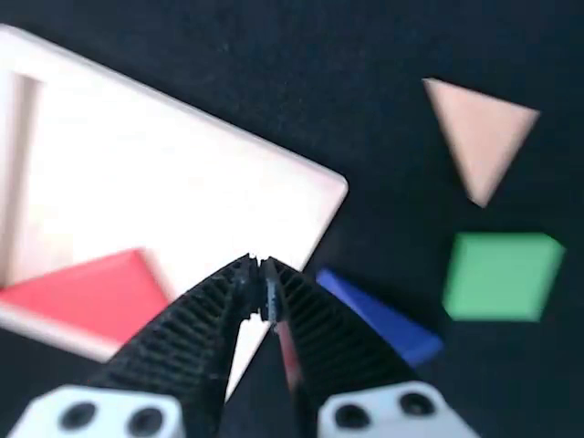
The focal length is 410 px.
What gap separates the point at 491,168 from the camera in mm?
159

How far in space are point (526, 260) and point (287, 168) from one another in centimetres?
10.2

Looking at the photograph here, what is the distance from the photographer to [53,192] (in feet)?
0.547

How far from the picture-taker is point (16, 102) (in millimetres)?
152

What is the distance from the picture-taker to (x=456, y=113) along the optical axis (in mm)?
149

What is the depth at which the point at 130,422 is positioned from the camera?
0.072 metres

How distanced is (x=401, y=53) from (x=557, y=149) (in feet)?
0.235

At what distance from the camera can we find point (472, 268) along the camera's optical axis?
16.9 centimetres

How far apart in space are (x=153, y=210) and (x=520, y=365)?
188 millimetres

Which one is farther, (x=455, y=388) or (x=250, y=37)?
(x=455, y=388)

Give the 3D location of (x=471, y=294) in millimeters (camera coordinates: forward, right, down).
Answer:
(174, 77, 34)

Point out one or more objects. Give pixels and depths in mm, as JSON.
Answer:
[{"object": "red triangle", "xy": [83, 291], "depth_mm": 183}, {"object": "green square", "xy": [501, 274], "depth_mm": 170}, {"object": "square wooden tray", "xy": [182, 173], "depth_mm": 163}, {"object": "tan triangle", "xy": [480, 136], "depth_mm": 153}]

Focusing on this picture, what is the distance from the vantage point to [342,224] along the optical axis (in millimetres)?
173

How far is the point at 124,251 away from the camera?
0.581 ft

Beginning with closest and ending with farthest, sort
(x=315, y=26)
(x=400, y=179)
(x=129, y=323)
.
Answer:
(x=315, y=26) → (x=400, y=179) → (x=129, y=323)

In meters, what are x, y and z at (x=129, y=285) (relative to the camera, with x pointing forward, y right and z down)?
(0.181, -0.069, 0.032)

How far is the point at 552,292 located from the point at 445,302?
0.155 ft

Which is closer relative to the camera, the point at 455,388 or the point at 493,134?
the point at 493,134
